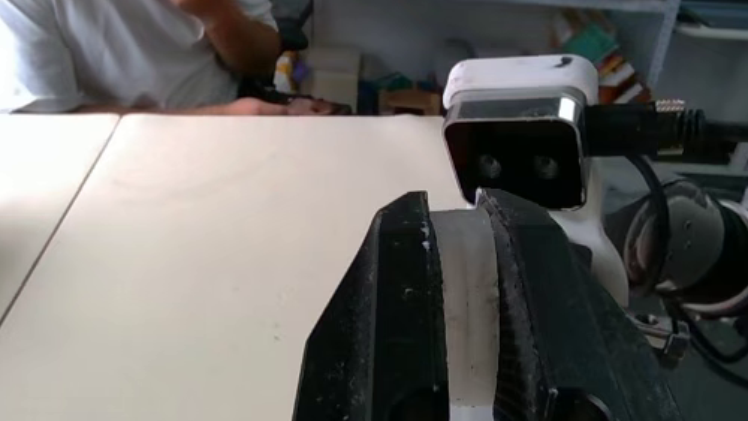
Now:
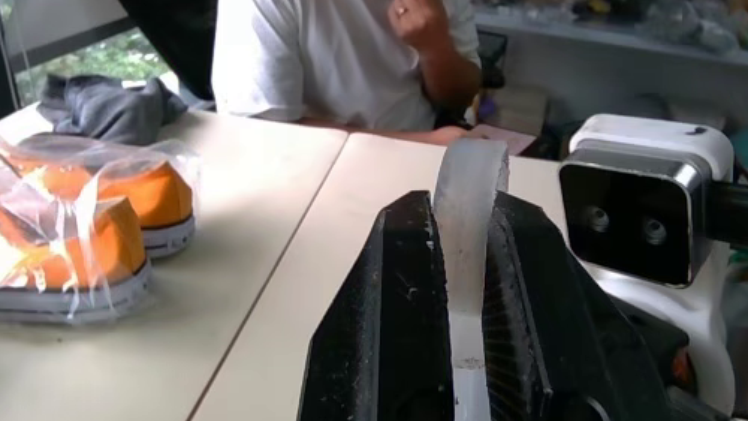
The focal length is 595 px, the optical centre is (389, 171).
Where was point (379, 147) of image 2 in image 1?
[155, 126]
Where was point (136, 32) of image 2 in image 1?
out of view
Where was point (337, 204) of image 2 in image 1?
[104, 195]
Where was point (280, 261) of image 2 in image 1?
[34, 268]
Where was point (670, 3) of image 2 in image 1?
out of view
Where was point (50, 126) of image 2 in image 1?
out of view
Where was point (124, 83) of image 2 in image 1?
out of view
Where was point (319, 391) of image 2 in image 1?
on the gripper
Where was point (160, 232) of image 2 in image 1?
out of view
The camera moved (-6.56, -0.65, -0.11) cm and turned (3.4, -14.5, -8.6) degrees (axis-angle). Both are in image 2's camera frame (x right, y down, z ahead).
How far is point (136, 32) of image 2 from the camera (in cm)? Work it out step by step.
Match in image 1: out of view, so can't triangulate
Estimated depth ~ 120.6 cm
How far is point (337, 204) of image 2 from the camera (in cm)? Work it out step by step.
Match in image 1: (104, 195)
Lens distortion: small
With the camera's turn undone = (104, 195) rotated by (-3.4, 14.5, 8.6) degrees = (269, 198)
Shift in x = 269 - 337 = -68 px
Pixels from centre = 269 - 389 = -120 px
Depth = (focal length * move right - pixels from centre * move ahead) / shift = (595 * (-6.56) - (-120) * (-0.11)) / (-68) = (-3903.2 - 13.2) / (-68) = -3916.4 / (-68) = 57.6 cm
